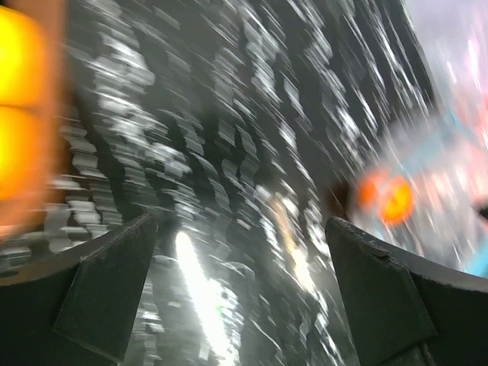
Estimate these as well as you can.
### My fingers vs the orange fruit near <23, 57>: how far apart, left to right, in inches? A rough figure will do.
7 in left

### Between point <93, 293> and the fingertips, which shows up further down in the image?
point <93, 293>

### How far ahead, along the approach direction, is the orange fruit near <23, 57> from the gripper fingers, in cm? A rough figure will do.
about 15 cm

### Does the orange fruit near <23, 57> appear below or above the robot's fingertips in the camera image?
above

